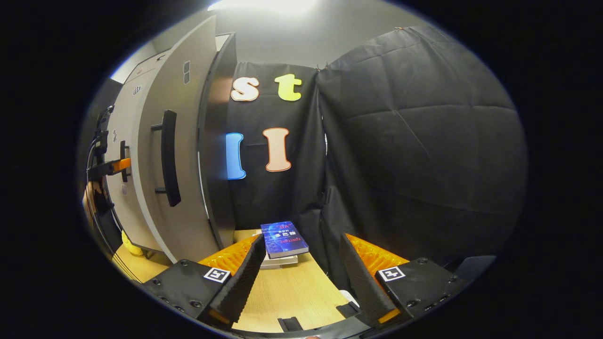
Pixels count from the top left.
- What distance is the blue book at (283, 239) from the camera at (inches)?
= 23.8
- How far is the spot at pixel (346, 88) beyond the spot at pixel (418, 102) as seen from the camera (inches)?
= 14.2
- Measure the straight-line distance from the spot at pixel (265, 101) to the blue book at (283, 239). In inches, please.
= 38.2
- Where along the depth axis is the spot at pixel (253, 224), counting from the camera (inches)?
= 38.3
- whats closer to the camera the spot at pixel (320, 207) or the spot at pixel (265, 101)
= spot at pixel (265, 101)
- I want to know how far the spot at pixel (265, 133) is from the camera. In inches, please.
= 37.5
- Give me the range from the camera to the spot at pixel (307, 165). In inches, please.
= 42.4
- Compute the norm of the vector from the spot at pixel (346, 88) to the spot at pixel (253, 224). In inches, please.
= 47.1
